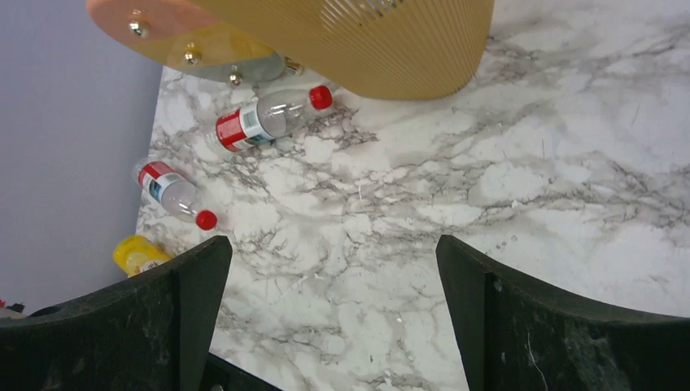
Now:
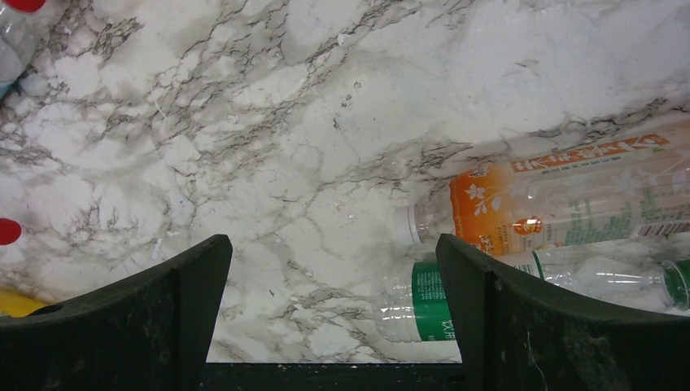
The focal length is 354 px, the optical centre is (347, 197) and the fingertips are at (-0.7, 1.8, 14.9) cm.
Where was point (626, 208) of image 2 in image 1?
out of view
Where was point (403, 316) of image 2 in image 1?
out of view
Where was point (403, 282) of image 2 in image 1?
out of view
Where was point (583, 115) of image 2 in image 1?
out of view
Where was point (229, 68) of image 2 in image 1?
[424, 188]
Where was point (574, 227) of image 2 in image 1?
out of view
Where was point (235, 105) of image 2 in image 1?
[416, 212]
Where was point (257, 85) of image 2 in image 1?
[439, 207]
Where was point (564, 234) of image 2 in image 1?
out of view
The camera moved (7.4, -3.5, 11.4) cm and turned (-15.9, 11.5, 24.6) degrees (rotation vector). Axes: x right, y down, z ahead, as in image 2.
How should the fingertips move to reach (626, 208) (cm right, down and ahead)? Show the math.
Same point in image 1: out of view, so can't triangulate
Estimated depth ≈ 19.9 cm
Right of the camera ≈ 15.9 cm
Down from the camera ≈ 0.6 cm
From the fingertips = (right, down, depth) − fingertips = (15.9, 0.6, 19.9) − (-0.7, 1.8, 14.9) = (16.6, -1.2, 5.0) cm
Between the fingers? no
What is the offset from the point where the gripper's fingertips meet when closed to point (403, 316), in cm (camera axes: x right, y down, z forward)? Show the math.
Same point in image 1: out of view, so can't triangulate
Estimated depth ≈ 26.7 cm
Right of the camera = (x − centre x) × depth / focal length = (403 − 347) × 26.7 / 354 = 4.2 cm
Down from the camera = (y − centre y) × depth / focal length = (316 − 197) × 26.7 / 354 = 9.0 cm
From the fingertips = (right, down, depth) − fingertips = (4.2, 9.0, 26.7) − (-0.7, 1.8, 14.9) = (4.9, 7.2, 11.8) cm
Between the fingers? no
